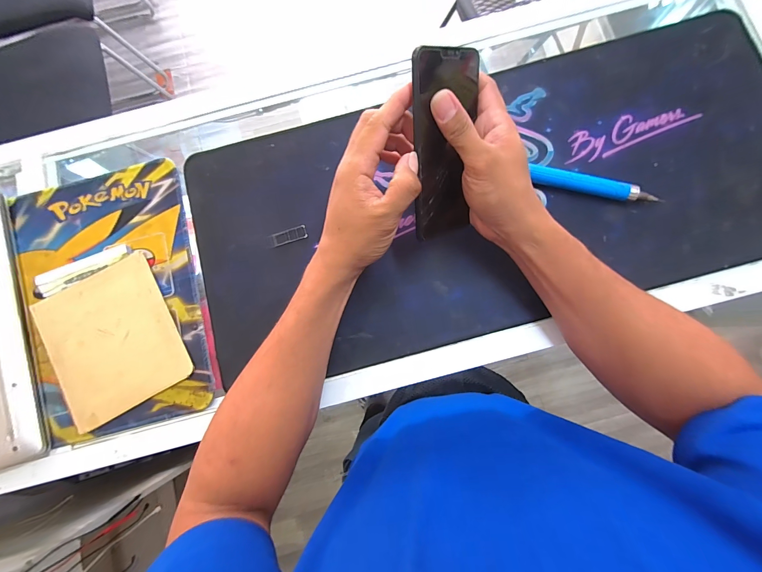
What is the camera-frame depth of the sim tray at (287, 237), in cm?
37.0
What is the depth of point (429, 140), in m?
0.28
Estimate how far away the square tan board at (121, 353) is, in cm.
35.5
